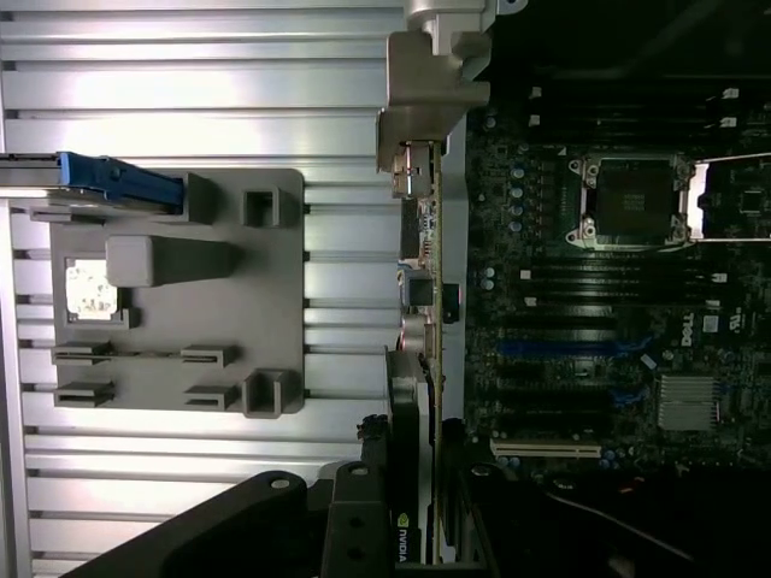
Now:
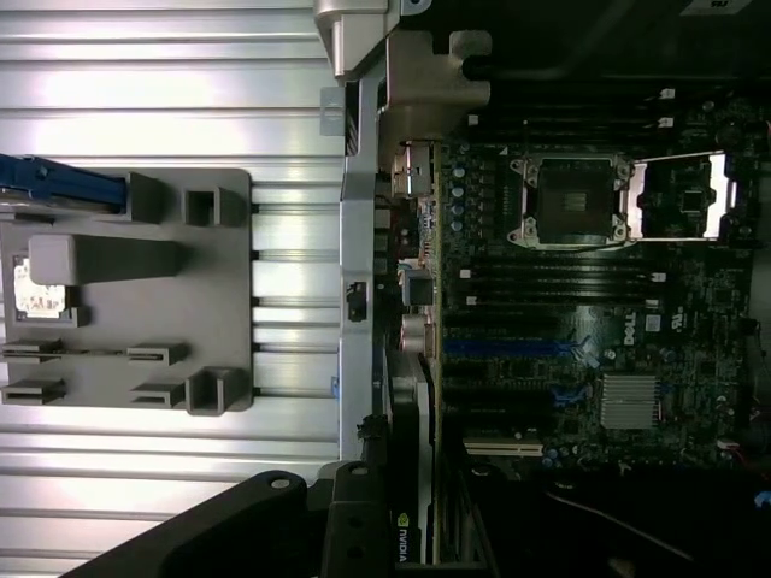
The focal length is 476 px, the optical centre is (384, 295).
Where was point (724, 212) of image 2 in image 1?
out of view
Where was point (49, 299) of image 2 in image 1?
[101, 300]
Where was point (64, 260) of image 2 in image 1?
[141, 261]
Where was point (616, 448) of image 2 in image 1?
[673, 449]
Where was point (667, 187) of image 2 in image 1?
[727, 187]
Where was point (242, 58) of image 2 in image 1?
[296, 57]
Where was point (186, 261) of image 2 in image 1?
[239, 263]
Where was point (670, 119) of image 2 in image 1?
[733, 119]
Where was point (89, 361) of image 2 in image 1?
[141, 363]
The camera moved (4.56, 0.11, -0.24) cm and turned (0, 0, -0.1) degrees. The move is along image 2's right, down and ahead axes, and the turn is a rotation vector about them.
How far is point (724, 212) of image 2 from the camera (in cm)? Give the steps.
Match in image 1: out of view, so can't triangulate
Estimated depth ~ 31.8 cm
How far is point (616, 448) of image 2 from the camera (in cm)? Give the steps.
Match in image 1: (673, 449)
Lens distortion: small
Corrected for the turn = (673, 449) rotated by (0, 0, 0.1) degrees = (673, 450)
Disparity in x = 673 - 616 = 57 px
Pixels from centre = 673 - 384 = 289 px
Depth = (focal length * move right - pixels from centre * move ahead) / disparity = (476 * 4.56 - 289 * (-0.24)) / 57 = (2170.56 - (-69.36)) / 57 = 2239.92 / 57 = 39.3 cm
